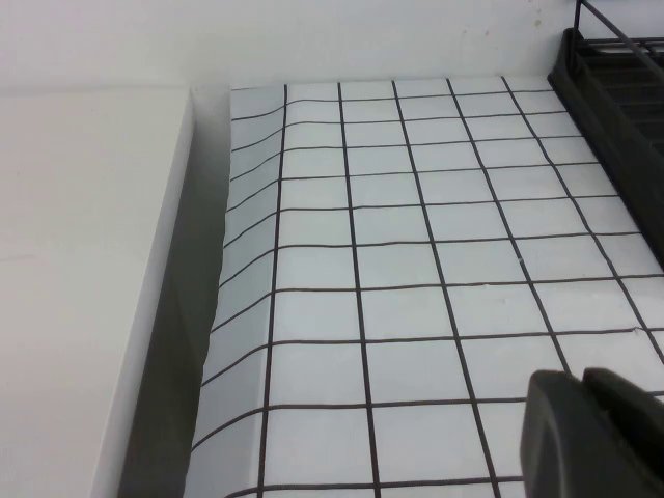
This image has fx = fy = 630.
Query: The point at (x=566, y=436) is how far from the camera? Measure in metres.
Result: 0.090 metres
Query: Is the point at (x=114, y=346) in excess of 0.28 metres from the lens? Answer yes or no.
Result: yes
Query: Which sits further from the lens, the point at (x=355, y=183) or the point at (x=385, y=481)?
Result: the point at (x=355, y=183)
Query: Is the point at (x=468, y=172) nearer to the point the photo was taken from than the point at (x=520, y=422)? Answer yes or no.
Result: no
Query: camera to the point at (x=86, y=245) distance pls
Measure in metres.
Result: 0.431 metres
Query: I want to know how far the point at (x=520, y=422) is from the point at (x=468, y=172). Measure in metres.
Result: 0.233 metres
